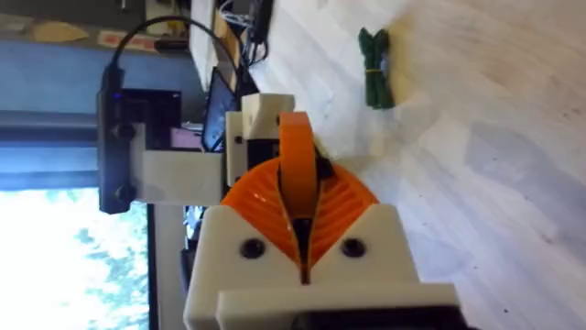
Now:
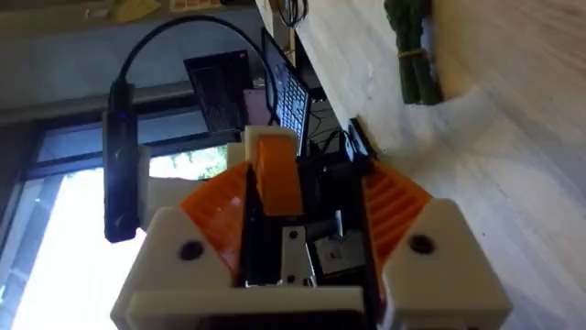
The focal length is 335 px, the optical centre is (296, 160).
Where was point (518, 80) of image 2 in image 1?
[447, 83]
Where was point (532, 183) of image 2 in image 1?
[454, 147]
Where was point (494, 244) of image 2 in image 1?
[426, 200]
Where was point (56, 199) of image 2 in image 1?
out of view
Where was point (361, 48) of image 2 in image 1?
[322, 78]
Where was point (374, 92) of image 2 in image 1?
[332, 111]
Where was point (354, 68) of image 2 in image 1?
[313, 95]
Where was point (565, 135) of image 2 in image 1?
[474, 111]
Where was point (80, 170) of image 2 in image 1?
out of view
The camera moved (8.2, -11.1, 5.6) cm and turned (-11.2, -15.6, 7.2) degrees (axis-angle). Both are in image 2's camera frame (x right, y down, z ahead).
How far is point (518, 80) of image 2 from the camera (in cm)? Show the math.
Same point in image 1: (447, 83)
Lens distortion: small
Corrected for the turn = (447, 83) rotated by (11.2, 15.6, -7.2) degrees = (576, -45)
Shift in y = -45 − 80 = -125 px
Pixels from centre = -45 − 160 = -205 px
Depth = (focal length × move down − pixels from centre × move ahead) ÷ shift = (335 × (-11.1) − (-205) × 5.6) ÷ (-125) = (-3718.5 − (-1148)) ÷ (-125) = -2570.5 ÷ (-125) = 20.6 cm
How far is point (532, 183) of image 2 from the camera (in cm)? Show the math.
Same point in image 1: (454, 147)
Lens distortion: small
Corrected for the turn = (454, 147) rotated by (11.2, 15.6, -7.2) degrees = (587, 39)
Shift in y = 39 − 183 = -144 px
Pixels from centre = 39 − 160 = -121 px
Depth = (focal length × move down − pixels from centre × move ahead) ÷ shift = (335 × (-11.1) − (-121) × 5.6) ÷ (-144) = (-3718.5 − (-677.6)) ÷ (-144) = -3040.9 ÷ (-144) = 21.1 cm
